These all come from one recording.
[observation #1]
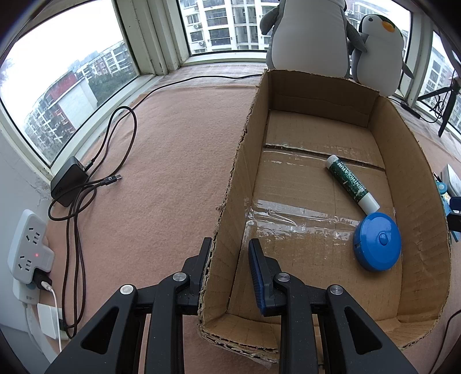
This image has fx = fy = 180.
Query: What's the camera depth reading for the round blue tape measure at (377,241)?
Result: 4.0 inches
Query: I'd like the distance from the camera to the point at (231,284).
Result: 4.5 inches
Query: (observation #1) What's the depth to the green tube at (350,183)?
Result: 5.4 inches
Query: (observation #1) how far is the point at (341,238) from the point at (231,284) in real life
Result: 3.8 inches
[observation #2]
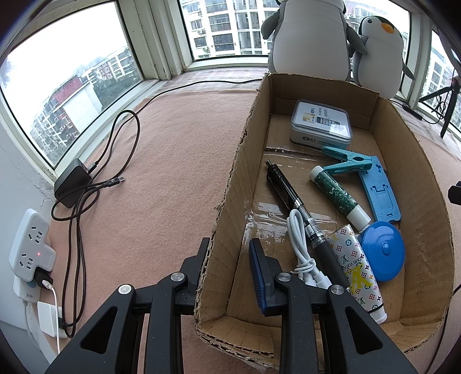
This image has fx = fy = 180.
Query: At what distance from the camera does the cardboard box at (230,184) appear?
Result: 3.7 inches
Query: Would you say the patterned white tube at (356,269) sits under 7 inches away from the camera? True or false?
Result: true
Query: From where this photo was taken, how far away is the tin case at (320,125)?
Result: 6.3 inches
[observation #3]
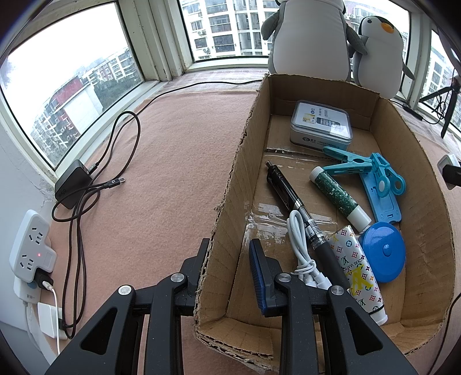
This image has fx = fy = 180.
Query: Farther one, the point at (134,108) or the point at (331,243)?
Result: the point at (134,108)
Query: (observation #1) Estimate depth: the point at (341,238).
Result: 4.9 inches
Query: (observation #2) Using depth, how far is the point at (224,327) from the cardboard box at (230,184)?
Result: 3.0 inches
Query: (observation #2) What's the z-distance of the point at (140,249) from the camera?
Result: 5.8 inches
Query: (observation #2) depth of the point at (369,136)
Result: 7.1 inches
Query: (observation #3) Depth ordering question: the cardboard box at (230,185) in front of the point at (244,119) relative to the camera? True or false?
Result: true
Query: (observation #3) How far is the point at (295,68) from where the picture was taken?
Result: 10.2 inches
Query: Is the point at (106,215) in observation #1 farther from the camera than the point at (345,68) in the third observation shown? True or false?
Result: false
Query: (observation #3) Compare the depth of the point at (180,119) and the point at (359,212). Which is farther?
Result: the point at (180,119)
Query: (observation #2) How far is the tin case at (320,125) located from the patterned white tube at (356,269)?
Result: 5.7 inches
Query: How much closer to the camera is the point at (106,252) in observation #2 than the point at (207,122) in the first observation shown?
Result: 3.1 inches
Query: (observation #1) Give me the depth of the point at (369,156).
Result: 6.4 inches
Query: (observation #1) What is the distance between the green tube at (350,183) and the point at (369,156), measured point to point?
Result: 2.9 inches
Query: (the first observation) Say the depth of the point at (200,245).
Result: 5.6 inches
